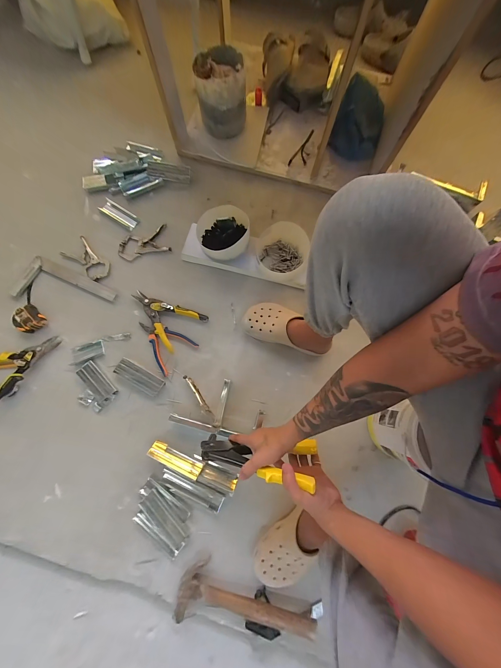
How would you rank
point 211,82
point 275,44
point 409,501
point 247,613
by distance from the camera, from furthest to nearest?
point 275,44, point 211,82, point 409,501, point 247,613

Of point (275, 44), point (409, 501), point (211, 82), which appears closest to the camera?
point (409, 501)

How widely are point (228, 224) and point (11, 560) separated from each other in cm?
105.5

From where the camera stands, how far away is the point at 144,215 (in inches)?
31.81

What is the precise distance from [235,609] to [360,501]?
0.375 metres

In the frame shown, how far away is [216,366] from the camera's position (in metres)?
0.702

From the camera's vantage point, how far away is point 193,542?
599mm

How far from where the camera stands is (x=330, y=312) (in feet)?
1.312

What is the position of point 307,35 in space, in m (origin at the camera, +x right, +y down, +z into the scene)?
(0.166, -0.862, 0.704)

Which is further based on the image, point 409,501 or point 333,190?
point 333,190

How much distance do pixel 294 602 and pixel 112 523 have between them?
47.9 cm

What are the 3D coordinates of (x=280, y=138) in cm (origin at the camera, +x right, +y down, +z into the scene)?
(10.4, -67.1, 83.8)

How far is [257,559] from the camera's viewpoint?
56.7cm

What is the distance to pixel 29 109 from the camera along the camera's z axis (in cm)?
119.7

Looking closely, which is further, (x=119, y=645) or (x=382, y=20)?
(x=382, y=20)

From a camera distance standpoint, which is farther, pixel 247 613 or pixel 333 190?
pixel 333 190

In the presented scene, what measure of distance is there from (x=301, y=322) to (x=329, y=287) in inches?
12.69

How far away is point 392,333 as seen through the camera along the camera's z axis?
11.82 inches

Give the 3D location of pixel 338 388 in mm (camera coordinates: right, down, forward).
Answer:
(127, 79, 352)

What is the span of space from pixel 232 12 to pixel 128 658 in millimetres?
2364

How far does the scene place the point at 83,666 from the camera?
57.9 centimetres

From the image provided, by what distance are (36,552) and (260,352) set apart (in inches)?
29.31

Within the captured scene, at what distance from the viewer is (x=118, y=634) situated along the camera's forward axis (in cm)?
59.5
